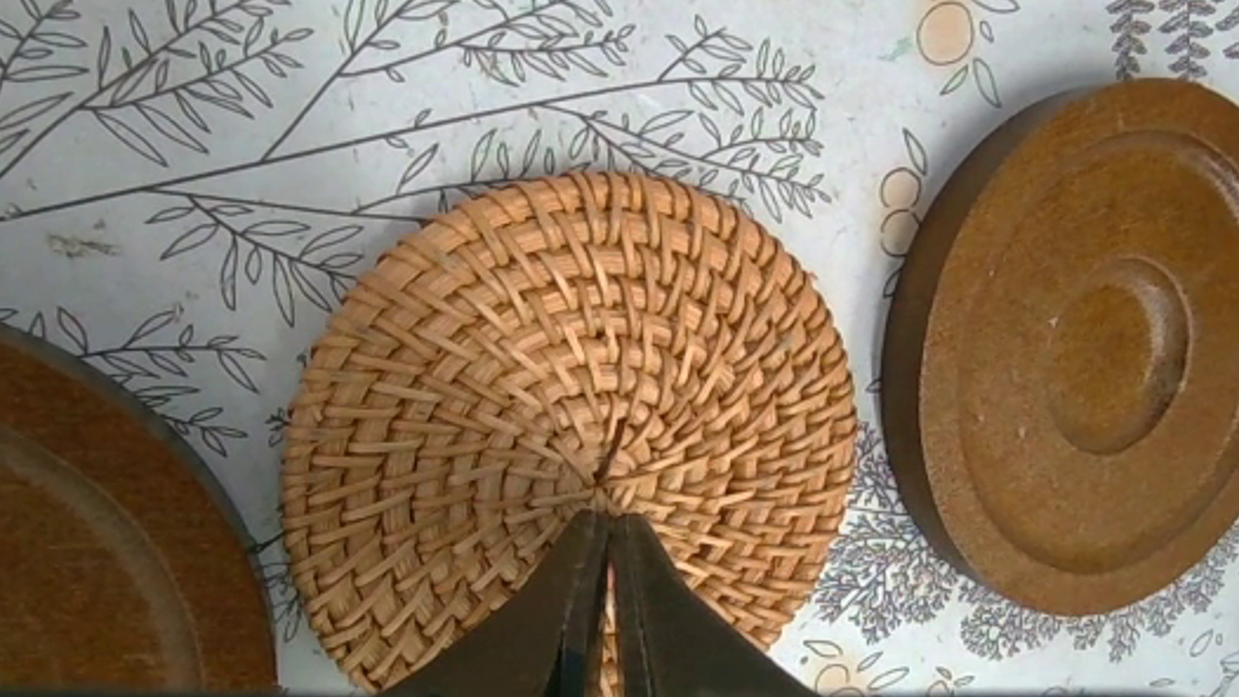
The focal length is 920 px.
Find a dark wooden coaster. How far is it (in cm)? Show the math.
Pixel: (1096, 344)
Edges: (978, 579), (1220, 96)
Span in pixels = sqrt((1220 - 978)^2 + (579 - 96)^2) = 540 px
Real span ≈ 10.6 cm
Depth = focal length * real span / span in pixels = 920 * 10.6 / 540 = 18.1 cm
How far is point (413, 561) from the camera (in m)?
0.136
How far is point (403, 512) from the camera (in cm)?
13.4
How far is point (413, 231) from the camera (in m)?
0.137
